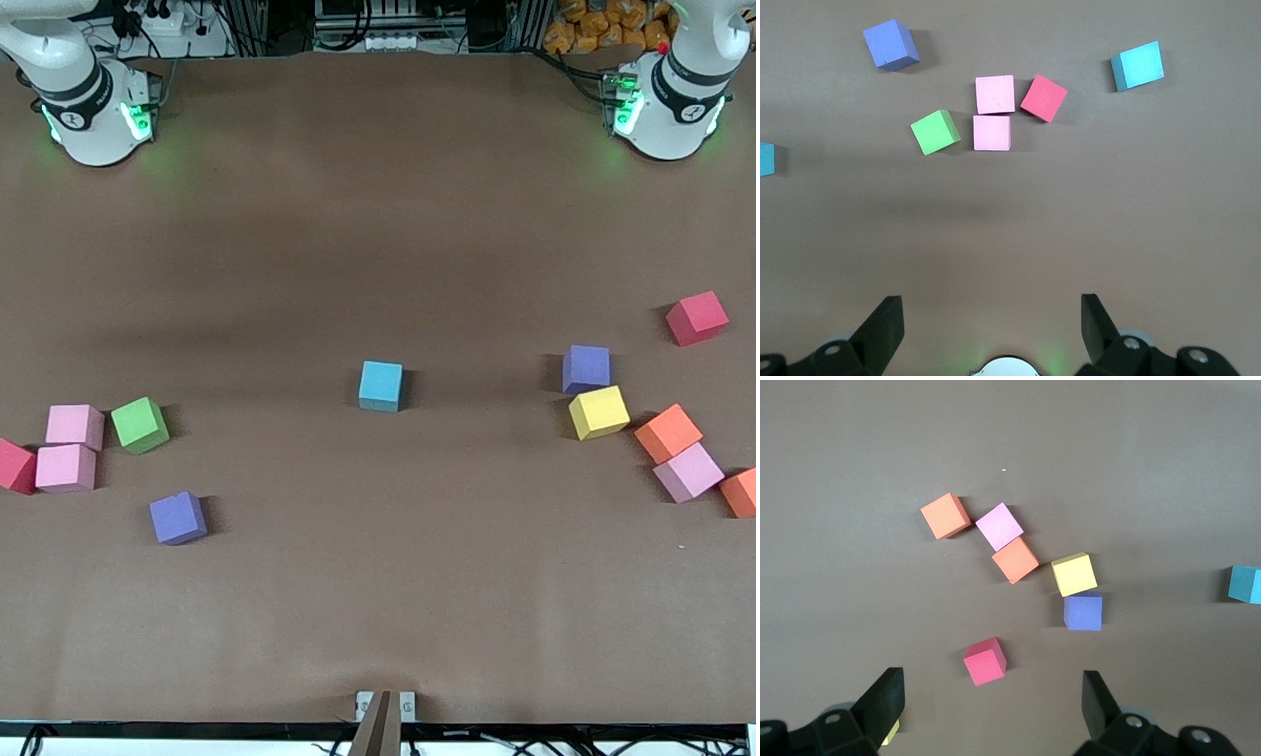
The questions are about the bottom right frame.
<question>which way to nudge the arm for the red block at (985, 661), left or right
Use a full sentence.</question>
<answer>In the photo, the red block at (985, 661) is found to the left of the gripper.</answer>
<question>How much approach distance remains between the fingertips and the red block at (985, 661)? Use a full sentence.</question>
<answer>Ignoring sideways offset, the red block at (985, 661) is ahead of the fingertips along the approach axis by 391 mm.</answer>
